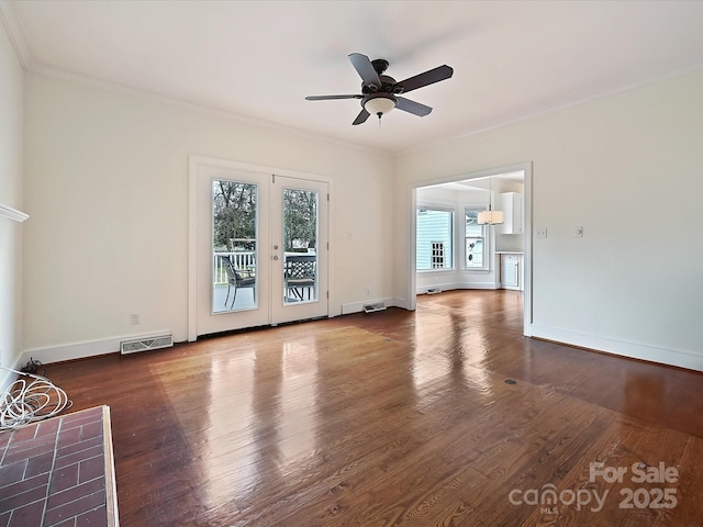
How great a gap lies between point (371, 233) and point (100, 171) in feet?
12.5

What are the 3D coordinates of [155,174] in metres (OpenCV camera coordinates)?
(-2.17, -0.99, 3.79)

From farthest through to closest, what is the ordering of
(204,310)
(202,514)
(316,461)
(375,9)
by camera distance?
(204,310) → (375,9) → (316,461) → (202,514)

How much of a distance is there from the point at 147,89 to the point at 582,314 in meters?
5.31

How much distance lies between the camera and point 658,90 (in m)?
3.27

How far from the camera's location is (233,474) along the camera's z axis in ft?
5.67

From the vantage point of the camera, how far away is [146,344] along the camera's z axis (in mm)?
3723

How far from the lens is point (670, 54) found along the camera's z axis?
2.89 m

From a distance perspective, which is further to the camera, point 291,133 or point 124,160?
point 291,133

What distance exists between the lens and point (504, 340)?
4.09 metres

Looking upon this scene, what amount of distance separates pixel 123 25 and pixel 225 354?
297cm

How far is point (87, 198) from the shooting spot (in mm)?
3414

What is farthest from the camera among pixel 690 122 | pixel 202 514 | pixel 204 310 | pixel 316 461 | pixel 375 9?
pixel 204 310

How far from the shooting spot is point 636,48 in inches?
110

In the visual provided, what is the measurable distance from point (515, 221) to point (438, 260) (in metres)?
2.07

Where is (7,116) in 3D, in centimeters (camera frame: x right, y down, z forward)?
(-260, -111, 259)

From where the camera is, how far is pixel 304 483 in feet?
5.44

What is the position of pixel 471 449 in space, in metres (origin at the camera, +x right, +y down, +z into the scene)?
(0.68, 1.05, 1.93)

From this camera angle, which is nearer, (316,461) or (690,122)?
(316,461)

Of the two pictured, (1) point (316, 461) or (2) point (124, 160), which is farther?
(2) point (124, 160)

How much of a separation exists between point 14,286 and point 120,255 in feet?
2.83

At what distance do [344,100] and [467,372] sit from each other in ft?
10.3

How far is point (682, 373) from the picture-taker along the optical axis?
10.0ft
